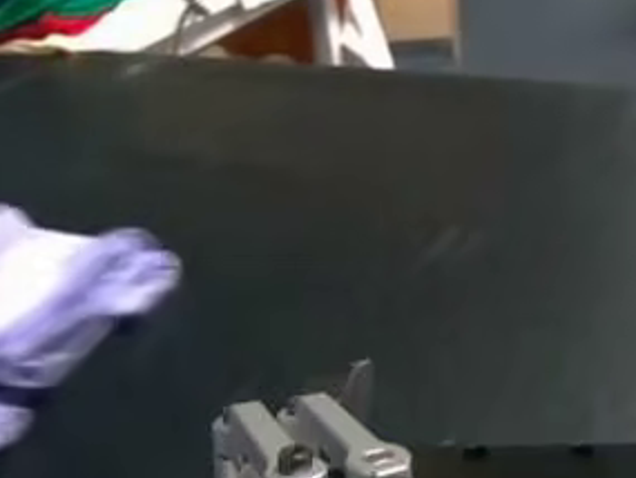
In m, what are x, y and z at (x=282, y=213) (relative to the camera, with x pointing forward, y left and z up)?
(0.529, 0.022, 0.018)

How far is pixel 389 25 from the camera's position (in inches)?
110.05

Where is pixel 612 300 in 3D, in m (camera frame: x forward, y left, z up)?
(0.384, -0.161, -0.035)

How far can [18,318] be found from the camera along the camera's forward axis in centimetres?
41.6

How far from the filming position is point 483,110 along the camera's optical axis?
23.84 inches

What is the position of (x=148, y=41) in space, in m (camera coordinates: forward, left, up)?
(0.995, 0.210, 0.254)

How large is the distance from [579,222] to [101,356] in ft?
0.954

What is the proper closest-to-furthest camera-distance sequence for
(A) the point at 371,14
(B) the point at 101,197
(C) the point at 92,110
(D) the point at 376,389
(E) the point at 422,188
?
1. (D) the point at 376,389
2. (E) the point at 422,188
3. (B) the point at 101,197
4. (C) the point at 92,110
5. (A) the point at 371,14

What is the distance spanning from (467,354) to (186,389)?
0.476ft

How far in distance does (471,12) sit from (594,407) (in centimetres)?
332.2

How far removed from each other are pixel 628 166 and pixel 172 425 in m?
0.336

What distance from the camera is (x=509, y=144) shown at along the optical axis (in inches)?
21.63

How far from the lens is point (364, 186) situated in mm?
540

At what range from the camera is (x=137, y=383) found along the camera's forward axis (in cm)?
41.7

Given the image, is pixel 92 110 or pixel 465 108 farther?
pixel 92 110

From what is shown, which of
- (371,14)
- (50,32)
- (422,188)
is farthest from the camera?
(371,14)

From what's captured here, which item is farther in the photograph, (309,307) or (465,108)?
(465,108)

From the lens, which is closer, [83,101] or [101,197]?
[101,197]

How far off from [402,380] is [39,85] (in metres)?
0.627

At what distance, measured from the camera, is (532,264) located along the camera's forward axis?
0.425 metres

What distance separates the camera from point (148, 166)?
63.0 cm

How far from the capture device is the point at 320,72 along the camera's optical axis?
0.741m

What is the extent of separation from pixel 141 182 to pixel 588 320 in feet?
1.221
